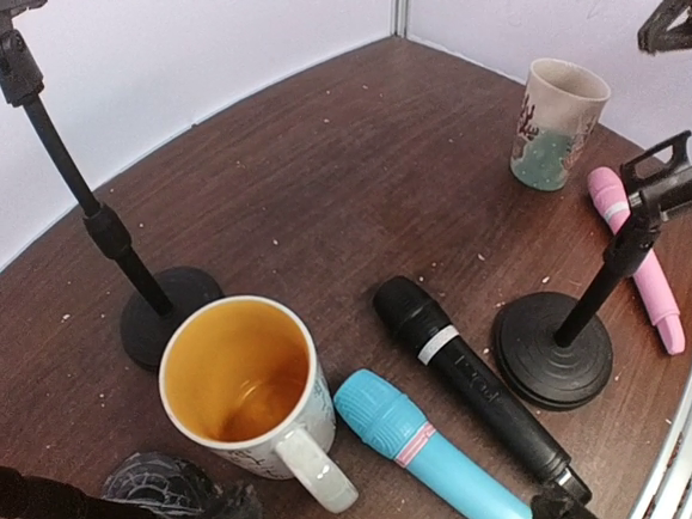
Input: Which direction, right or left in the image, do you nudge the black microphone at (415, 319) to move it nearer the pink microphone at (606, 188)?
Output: right
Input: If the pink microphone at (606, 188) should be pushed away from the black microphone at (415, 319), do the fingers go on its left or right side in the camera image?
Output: left
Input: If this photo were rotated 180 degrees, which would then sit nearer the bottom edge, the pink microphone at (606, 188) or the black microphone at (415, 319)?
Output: the pink microphone
